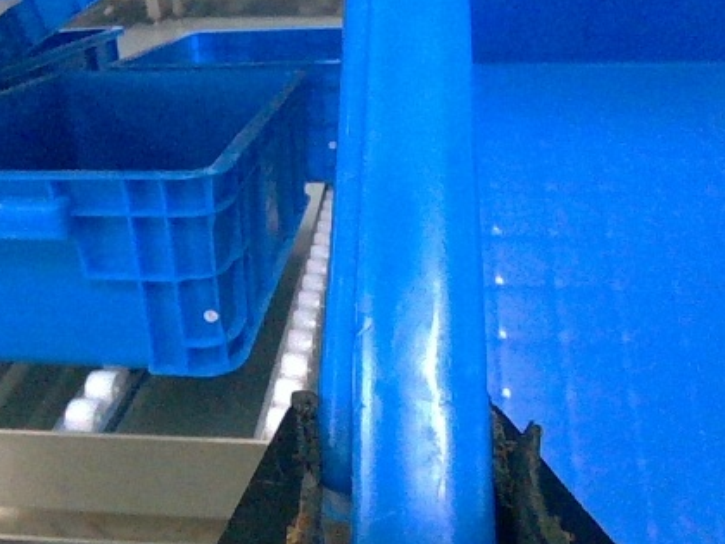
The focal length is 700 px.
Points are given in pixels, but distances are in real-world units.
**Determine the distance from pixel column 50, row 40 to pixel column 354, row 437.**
They're about 119.6 centimetres apart.

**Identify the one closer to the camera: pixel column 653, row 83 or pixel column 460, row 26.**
pixel column 460, row 26

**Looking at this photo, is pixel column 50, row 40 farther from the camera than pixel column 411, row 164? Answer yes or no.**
Yes

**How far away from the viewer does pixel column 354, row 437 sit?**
8.0 centimetres, roughly.

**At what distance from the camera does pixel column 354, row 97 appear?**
The camera is 11.0 centimetres from pixel column 354, row 97.

